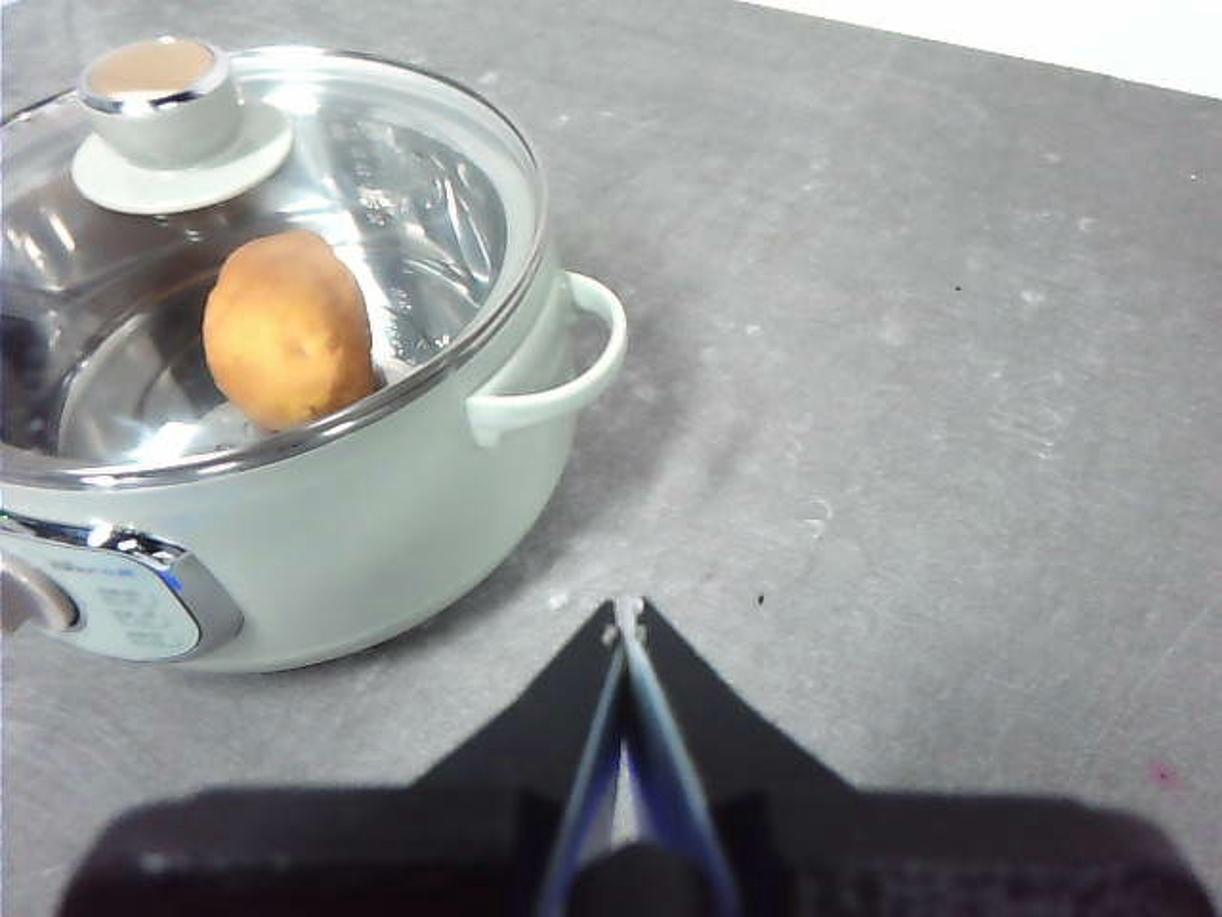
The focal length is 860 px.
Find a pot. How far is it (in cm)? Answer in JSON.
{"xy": [176, 533], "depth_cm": 25.4}
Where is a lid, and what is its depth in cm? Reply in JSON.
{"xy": [401, 167], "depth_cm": 37.7}
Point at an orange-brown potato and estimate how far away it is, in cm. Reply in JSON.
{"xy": [287, 323], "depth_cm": 32.5}
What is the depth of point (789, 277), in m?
0.49
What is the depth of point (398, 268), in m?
0.40
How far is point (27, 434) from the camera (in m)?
0.33
